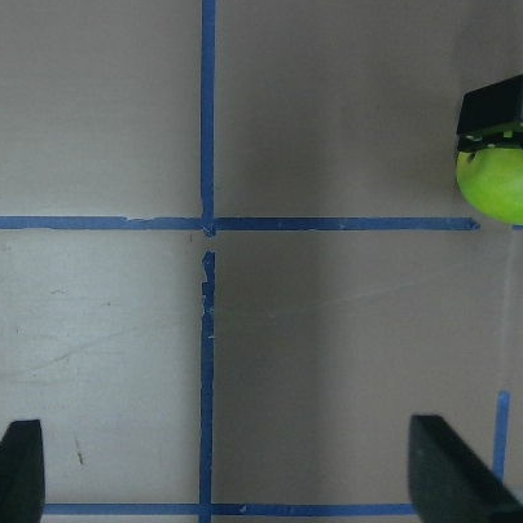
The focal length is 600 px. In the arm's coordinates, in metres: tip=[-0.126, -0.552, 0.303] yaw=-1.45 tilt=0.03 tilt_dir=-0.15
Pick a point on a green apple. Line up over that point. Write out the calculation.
Green apple: at (518, 187)
Where the gripper would land: (191, 254)
Offset right in the image ≈ 0.216 m
Offset up in the image ≈ 0.051 m
Image right, in the arm's axes = (cos(yaw), sin(yaw)) = (cos(-1.45), sin(-1.45)) = (0.121, -0.993)
Image up, in the arm's axes = (-sin(yaw), cos(yaw)) = (0.993, 0.121)
Move = offset right × image right + offset up × image up = 0.216 × (0.121, -0.993) + 0.051 × (0.993, 0.121) = (0.077, -0.208) m
Goal = tip + move = (-0.126, -0.552) + (0.077, -0.208) = (-0.049, -0.760) m
Length of the move = √(0.077² + (-0.208)²) = 0.222 m
Lined up before the move (within 0.02 m)? 0.222 ≥ 0.02, so no
